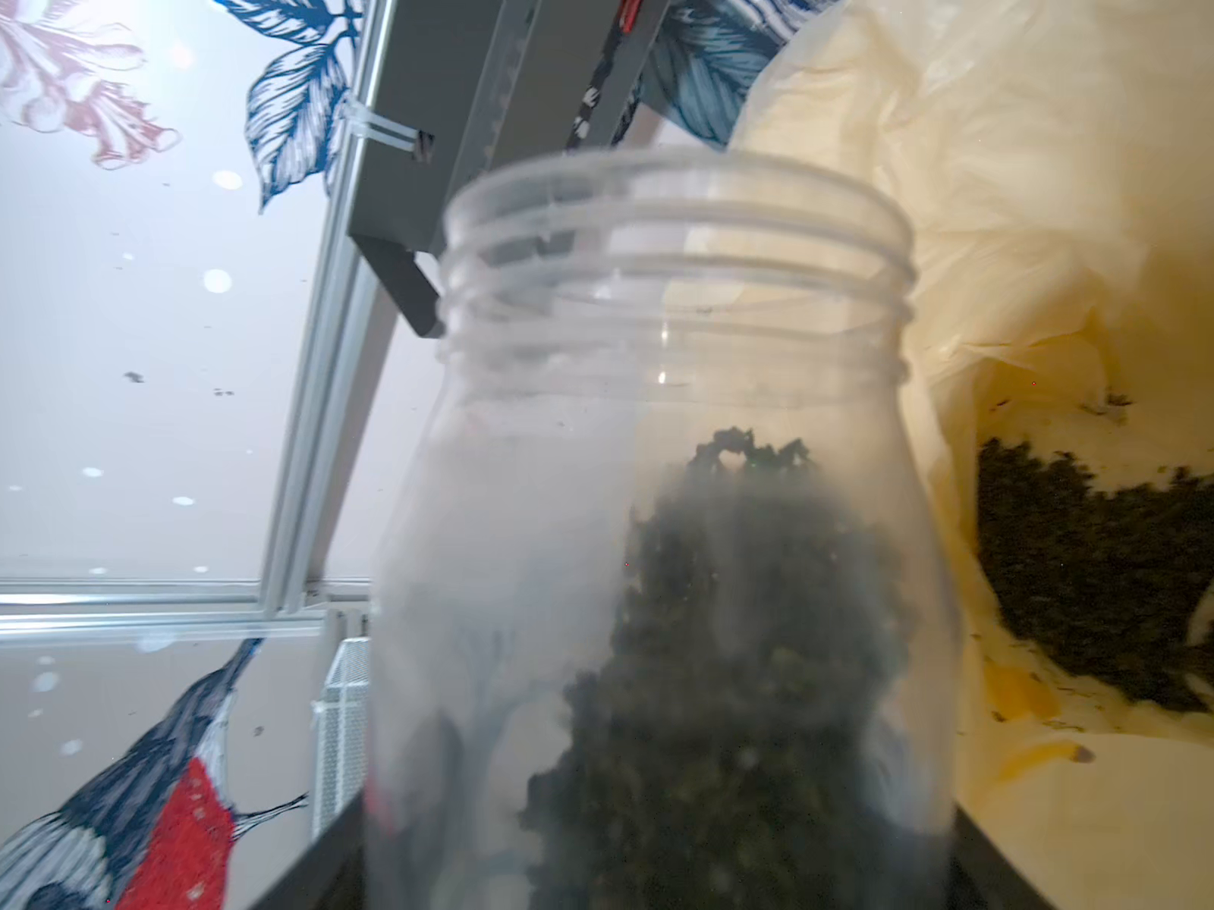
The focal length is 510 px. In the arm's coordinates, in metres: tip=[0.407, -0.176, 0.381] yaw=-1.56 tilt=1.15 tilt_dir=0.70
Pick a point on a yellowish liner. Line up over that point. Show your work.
Yellowish liner: at (1050, 199)
Going straight down, the gripper lands at: (1144, 654)
Error right in the picture ≈ 0.046 m (measured parallel to the ground, though from here the point appears left of the landing spot)
Error up in the picture ≈ 0.170 m
Picture right, in the arm's axes = (cos(yaw), sin(yaw)) = (cos(-1.56), sin(-1.56)) = (0.011, -1.000)
Picture up, in the arm's axes = (-sin(yaw), cos(yaw)) = (1.000, 0.011)
Move = error right × picture right + error up × picture up = 0.046 × (0.011, -1.000) + 0.170 × (1.000, 0.011) = (0.171, -0.044) m
Target = tip + move = (0.407, -0.176) + (0.171, -0.044) = (0.578, -0.220) m
Distance to move = √(0.171² + (-0.044)²) = 0.177 m
Lined up before the move (within 0.02 m)? 0.177 ≥ 0.02, so no
